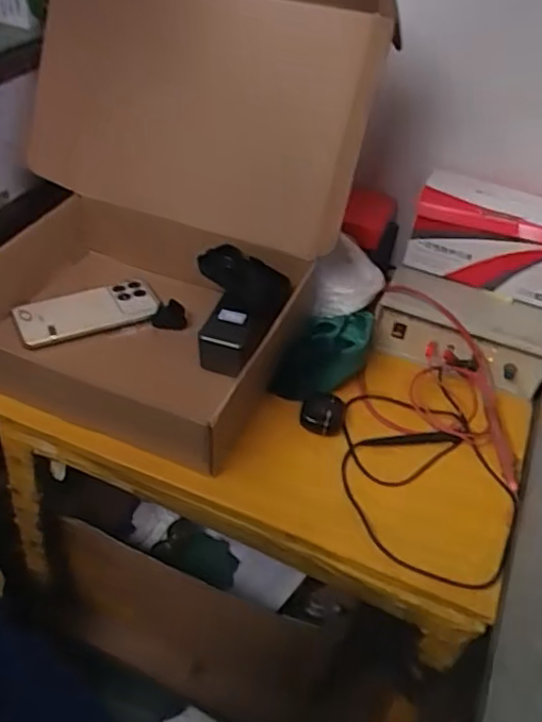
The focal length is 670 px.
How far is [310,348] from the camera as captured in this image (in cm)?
73.7

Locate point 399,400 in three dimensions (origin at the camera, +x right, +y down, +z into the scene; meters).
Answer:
(0.143, 0.044, 0.741)

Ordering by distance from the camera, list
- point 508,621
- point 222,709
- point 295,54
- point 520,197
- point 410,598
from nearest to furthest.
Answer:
point 508,621 < point 410,598 < point 295,54 < point 520,197 < point 222,709

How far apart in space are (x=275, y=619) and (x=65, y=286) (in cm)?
49.5

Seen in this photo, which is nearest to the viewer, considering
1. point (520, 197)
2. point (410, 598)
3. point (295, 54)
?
point (410, 598)

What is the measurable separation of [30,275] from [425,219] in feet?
1.644

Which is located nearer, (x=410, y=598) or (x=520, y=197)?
(x=410, y=598)

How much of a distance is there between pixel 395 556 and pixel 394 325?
28.9 centimetres

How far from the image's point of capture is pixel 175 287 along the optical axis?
0.849 meters

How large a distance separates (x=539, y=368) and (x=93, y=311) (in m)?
0.508

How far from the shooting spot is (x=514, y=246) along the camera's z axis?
0.743 metres

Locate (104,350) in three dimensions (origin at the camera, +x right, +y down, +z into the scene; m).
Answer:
(-0.188, -0.012, 0.766)

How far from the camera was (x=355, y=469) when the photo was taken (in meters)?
0.668

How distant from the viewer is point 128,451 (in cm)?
64.7

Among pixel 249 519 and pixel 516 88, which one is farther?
pixel 516 88

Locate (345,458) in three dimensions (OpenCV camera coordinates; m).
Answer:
(0.075, 0.099, 0.674)

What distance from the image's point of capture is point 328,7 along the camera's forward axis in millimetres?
683

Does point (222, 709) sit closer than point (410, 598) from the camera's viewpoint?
No

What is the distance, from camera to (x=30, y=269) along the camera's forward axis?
0.873m

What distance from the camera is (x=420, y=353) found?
795 millimetres

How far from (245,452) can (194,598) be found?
27.3 centimetres

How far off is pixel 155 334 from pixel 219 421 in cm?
21.7

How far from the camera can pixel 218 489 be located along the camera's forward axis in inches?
24.47
